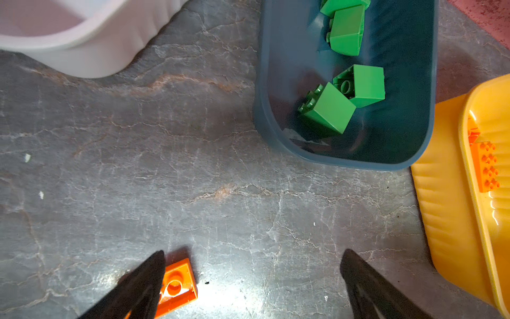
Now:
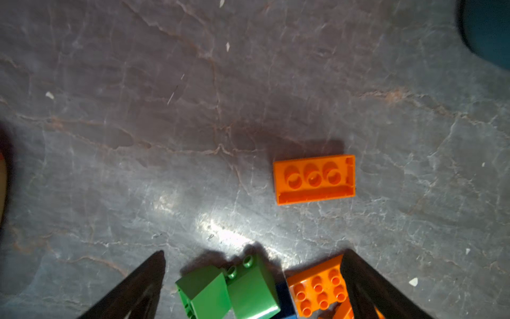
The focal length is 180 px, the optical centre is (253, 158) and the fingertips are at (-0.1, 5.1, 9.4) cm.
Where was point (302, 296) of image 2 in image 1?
out of view
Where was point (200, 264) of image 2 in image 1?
out of view
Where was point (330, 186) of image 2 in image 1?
[171, 297]
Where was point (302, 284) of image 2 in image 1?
out of view
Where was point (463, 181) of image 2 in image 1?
[303, 242]
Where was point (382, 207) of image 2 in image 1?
[239, 289]
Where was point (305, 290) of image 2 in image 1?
out of view
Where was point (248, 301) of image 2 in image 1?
out of view
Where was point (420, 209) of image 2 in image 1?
[274, 278]
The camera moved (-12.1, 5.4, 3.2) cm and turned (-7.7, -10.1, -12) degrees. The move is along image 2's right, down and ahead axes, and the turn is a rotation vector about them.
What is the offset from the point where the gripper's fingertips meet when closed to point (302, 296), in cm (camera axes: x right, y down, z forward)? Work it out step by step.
In image 1: out of view, so can't triangulate
Depth ≈ 15.6 cm
Right of the camera ≈ 4.3 cm
Down from the camera ≈ 11.2 cm
Offset = (right, down, depth) - fingertips = (4.3, 11.2, 15.6) - (-0.1, 5.1, 9.4) = (4.4, 6.1, 6.2) cm
Would closing now pinch that exact spot? no
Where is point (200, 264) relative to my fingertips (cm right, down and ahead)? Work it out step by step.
In image 1: out of view, so can't triangulate
Depth ≈ 15.9 cm
Right of the camera ≈ -4.7 cm
Down from the camera ≈ 8.8 cm
Offset = (right, down, depth) - fingertips = (-4.7, 8.8, 15.9) - (-0.1, 5.1, 9.4) = (-4.6, 3.7, 6.5) cm
Would closing now pinch that exact spot? no
